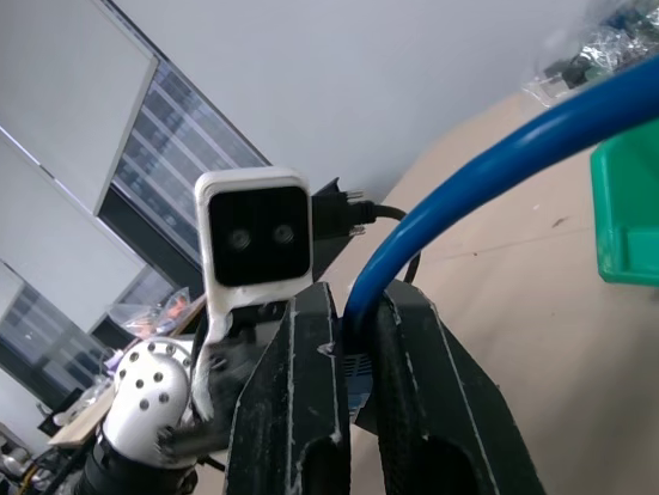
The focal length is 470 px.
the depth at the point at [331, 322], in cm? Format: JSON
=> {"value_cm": 7.7}
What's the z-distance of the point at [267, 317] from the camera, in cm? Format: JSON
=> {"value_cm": 20.1}
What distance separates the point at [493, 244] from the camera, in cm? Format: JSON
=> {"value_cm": 39.8}
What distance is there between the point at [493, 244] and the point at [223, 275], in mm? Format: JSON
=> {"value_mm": 273}
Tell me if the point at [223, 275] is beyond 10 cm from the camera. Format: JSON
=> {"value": true}
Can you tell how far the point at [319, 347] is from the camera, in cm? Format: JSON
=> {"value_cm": 7.0}
